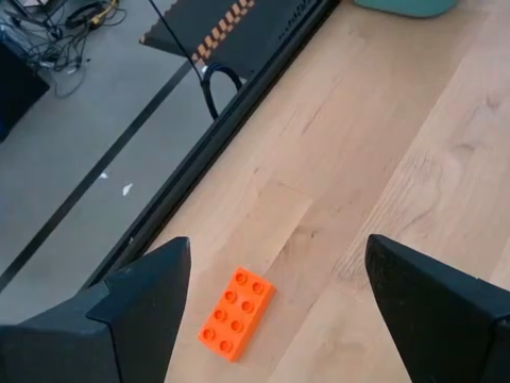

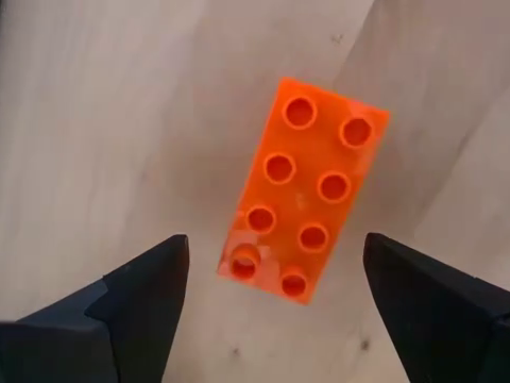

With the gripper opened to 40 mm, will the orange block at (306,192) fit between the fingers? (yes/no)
yes

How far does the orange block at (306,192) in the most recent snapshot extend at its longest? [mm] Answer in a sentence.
It measures roughly 60 mm.

